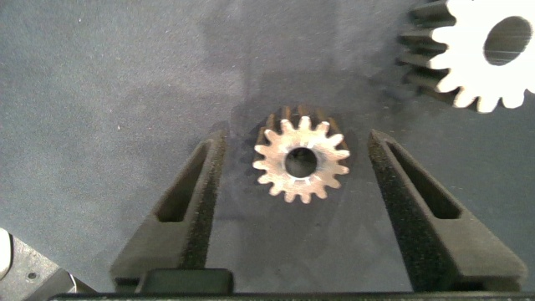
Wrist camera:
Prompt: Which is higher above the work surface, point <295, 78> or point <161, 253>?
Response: It's point <161, 253>.

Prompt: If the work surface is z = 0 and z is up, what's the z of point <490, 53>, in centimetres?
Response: Its height is 2.4 cm.

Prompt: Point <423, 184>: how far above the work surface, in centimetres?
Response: Its height is 4.8 cm.

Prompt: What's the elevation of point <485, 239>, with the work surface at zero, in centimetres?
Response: It's 7.3 cm up.

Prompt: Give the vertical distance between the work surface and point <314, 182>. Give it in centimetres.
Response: Its height is 2.9 cm.

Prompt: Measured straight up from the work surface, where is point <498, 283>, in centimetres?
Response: Its height is 8.3 cm.

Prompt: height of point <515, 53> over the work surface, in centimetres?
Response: Its height is 2.9 cm.

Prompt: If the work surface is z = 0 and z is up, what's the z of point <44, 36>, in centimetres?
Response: Its height is 0.0 cm.

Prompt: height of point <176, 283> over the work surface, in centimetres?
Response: Its height is 8.9 cm.

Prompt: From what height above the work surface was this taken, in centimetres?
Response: The camera is at 13.1 cm.

